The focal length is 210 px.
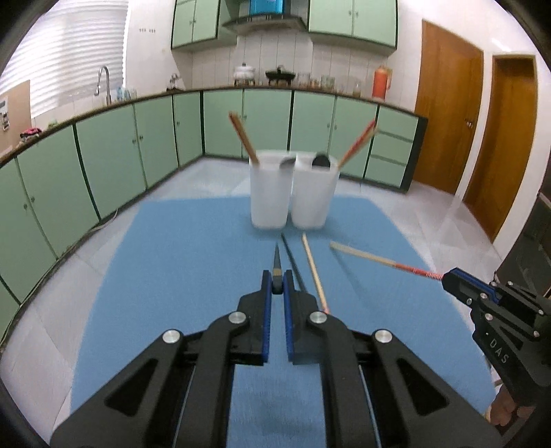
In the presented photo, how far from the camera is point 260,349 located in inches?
2.56

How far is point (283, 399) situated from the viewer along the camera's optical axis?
0.161m

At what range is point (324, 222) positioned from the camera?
0.404 meters

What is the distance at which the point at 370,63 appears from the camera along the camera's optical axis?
5.083ft

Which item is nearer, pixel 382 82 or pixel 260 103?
pixel 382 82

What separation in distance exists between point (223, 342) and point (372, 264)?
0.318m

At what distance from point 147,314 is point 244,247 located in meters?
0.185

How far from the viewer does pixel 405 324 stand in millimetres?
231

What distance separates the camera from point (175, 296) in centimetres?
25.3

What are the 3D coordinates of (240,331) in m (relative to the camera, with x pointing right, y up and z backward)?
(-0.014, -0.040, -0.073)

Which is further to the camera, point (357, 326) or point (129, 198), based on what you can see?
point (129, 198)

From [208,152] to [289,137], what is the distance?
36.18 inches

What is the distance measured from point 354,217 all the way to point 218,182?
144.0cm

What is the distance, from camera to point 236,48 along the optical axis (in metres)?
1.792

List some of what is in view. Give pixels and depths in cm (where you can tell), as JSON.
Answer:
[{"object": "cups", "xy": [297, 193], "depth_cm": 35.6}, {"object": "black chopstick", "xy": [276, 262]}]

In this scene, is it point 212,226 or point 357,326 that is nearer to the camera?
point 357,326

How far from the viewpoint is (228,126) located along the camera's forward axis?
74.23 inches

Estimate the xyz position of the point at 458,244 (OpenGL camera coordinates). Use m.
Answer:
(1.406, -0.138, -1.194)
